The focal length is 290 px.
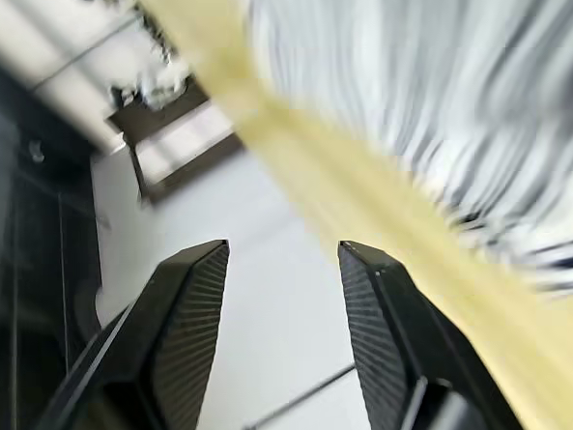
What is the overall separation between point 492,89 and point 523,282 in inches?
3.26

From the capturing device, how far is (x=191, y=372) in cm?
6.6

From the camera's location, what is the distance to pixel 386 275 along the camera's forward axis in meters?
0.069

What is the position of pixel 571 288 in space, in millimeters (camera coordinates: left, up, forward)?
(-96, -25, 94)

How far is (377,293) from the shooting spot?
2.54 inches

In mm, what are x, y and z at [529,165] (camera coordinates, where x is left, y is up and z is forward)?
(-67, 14, 81)

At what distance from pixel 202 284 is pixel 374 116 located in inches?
4.31

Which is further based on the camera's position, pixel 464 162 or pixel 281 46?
pixel 281 46

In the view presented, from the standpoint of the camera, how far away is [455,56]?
0.267 ft

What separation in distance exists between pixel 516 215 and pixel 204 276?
102mm

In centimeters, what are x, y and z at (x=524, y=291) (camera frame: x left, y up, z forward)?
(-9.8, -3.2, 11.8)

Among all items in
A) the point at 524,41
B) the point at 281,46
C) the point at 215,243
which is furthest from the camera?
the point at 281,46

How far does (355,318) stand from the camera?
8.0 cm

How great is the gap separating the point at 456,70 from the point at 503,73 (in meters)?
0.014

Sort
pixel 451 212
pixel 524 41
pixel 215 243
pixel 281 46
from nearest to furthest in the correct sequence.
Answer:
pixel 524 41, pixel 215 243, pixel 451 212, pixel 281 46

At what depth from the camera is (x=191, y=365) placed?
66 millimetres

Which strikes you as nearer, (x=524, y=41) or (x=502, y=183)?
(x=524, y=41)

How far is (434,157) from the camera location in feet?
0.383

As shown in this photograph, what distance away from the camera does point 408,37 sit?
0.303 ft

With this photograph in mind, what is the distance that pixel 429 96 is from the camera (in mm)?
98

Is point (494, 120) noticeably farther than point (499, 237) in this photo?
No

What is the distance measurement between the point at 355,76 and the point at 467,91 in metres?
0.059

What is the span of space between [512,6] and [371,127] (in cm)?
8.5
